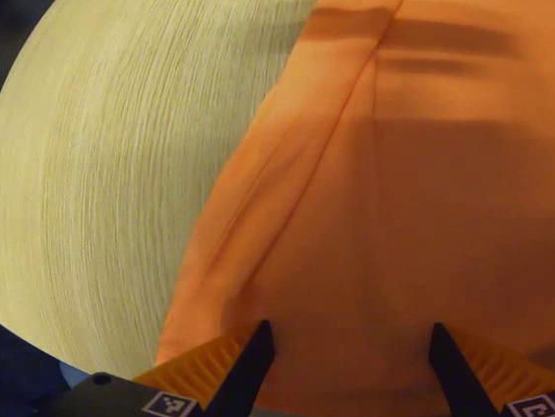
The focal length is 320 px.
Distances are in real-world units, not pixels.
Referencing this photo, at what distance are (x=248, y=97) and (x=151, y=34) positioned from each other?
117mm

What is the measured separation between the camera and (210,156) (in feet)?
0.541

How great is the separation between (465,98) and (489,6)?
9.1cm

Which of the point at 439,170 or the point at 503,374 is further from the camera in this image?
the point at 439,170

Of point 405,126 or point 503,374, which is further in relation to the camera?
point 405,126

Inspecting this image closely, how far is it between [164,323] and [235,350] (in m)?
0.062

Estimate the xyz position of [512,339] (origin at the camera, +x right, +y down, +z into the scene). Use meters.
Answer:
(0.116, 0.081, 0.116)

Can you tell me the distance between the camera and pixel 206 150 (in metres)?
0.166

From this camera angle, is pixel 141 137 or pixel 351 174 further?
pixel 141 137

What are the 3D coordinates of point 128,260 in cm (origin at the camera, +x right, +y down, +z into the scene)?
(-9.3, 3.5, 17.6)

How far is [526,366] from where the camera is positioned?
0.079 m

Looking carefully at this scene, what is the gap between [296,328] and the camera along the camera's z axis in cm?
14.7

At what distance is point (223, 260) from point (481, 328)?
0.136 m

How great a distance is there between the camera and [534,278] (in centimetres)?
11.6

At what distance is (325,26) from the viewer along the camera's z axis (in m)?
0.152

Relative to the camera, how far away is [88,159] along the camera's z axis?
0.191 metres

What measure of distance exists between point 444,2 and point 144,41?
210 mm

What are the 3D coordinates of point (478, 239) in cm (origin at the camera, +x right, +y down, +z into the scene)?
(9.5, 1.8, 12.7)

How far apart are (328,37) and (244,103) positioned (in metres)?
0.062

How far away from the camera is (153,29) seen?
190 mm

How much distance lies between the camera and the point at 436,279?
0.430 ft
